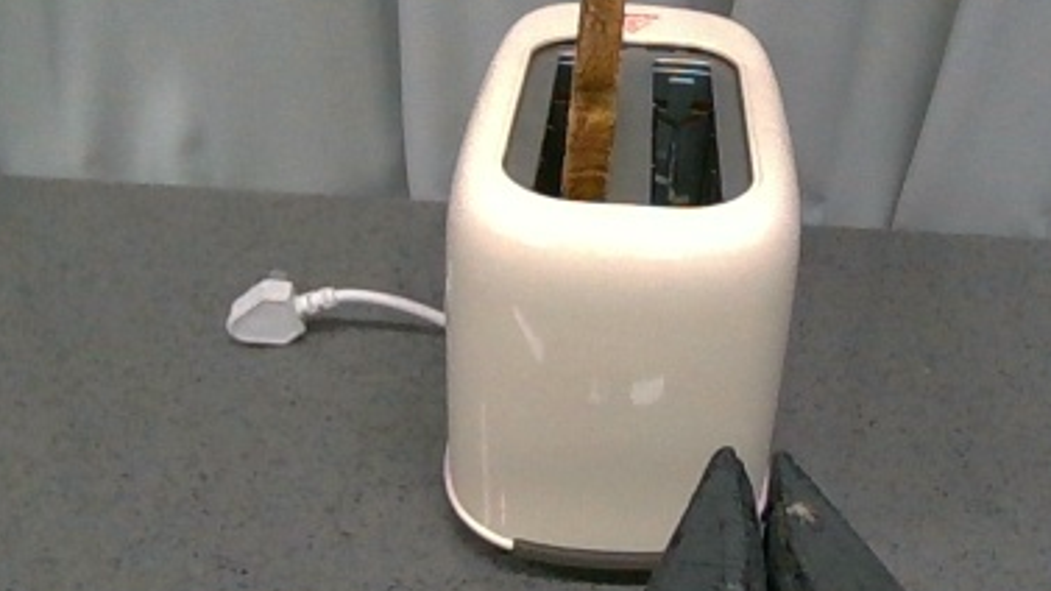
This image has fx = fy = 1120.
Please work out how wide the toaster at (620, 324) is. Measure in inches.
4.8 in.
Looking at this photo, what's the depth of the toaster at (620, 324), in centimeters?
37.9 cm.
